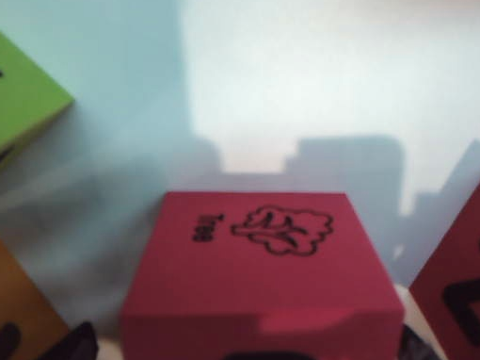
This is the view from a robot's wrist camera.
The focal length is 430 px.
direction to move the lime green block at (22, 99) to reach the pink-red block at (263, 294), left or right: right
The vertical direction in the image that takes the gripper away from the pink-red block at (263, 294) is down.
The vertical direction in the image that takes the gripper toward the lime green block at (22, 99) is up.
